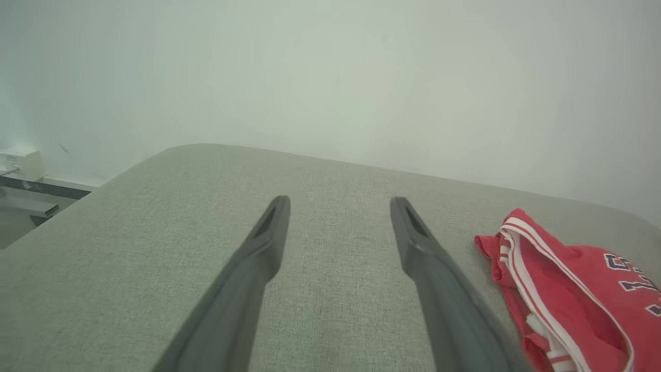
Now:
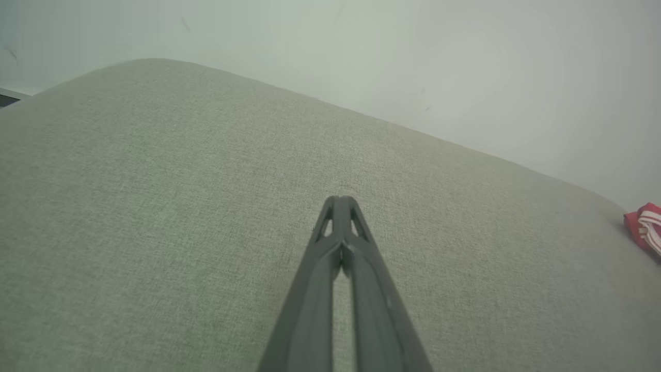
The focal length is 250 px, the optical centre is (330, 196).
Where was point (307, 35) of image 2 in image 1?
[313, 106]
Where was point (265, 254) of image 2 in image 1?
[300, 308]
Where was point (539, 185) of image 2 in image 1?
[549, 210]
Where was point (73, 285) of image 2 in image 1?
[152, 349]
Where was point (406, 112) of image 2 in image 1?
[410, 156]
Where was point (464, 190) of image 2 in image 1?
[472, 226]
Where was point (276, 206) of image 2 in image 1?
[304, 265]
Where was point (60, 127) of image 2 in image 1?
[126, 217]
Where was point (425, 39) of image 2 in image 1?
[416, 93]
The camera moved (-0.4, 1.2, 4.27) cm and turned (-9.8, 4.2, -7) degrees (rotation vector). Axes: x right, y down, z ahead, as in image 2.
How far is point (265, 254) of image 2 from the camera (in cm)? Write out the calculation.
Same point in image 1: (300, 308)
Lens distortion: small
Without the rotation = (300, 308) rotated by (9.8, -4.2, 7) degrees = (273, 256)
Parallax in x = 273 - 265 = 8 px, too small to triangulate
Depth ≈ 17.9 cm
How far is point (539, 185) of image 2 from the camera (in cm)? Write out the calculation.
Same point in image 1: (549, 210)
Lens distortion: too large to triangulate
Depth ≈ 41.5 cm
